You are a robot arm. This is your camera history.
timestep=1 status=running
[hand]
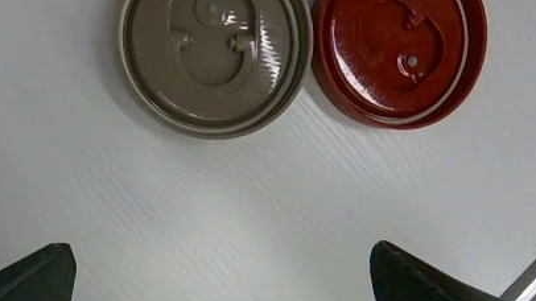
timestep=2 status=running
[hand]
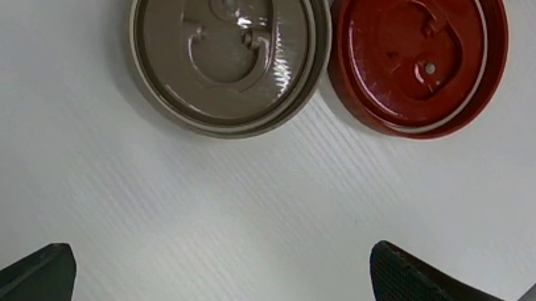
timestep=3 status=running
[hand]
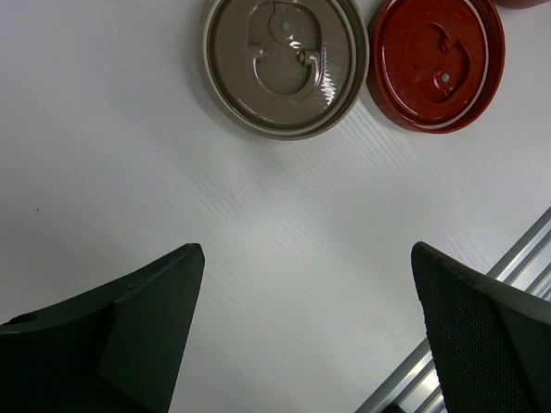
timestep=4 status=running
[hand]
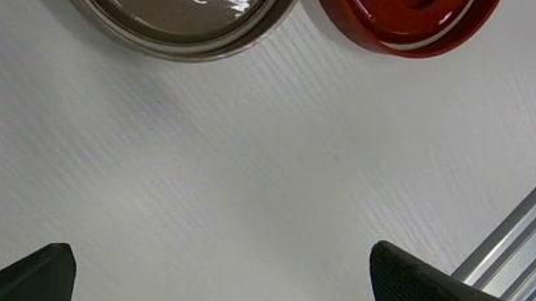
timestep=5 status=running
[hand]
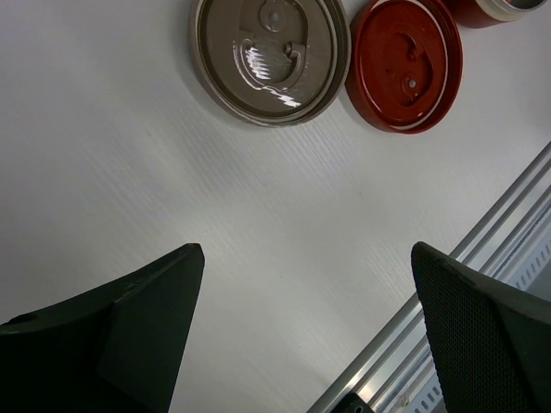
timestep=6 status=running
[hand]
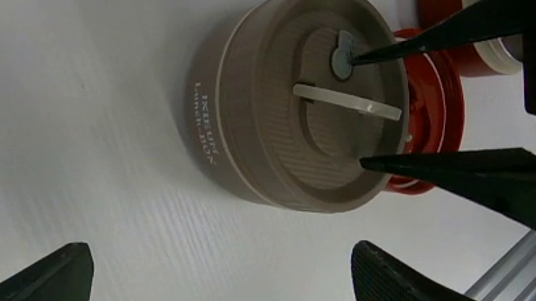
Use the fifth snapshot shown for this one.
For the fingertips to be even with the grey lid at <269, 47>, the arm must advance 17 centimeters.
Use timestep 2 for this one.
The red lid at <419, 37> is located 24 centimeters from the end effector's fingertips.
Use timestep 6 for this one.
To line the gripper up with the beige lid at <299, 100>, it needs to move 4 centimeters to the right.
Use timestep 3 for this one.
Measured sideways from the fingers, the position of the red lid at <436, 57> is 10 centimeters to the right.
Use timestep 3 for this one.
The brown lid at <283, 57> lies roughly 16 centimeters from the fingertips.
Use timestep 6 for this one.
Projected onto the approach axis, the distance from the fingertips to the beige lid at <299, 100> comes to 11 centimeters.
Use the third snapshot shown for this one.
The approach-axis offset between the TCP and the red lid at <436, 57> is 19 centimeters.
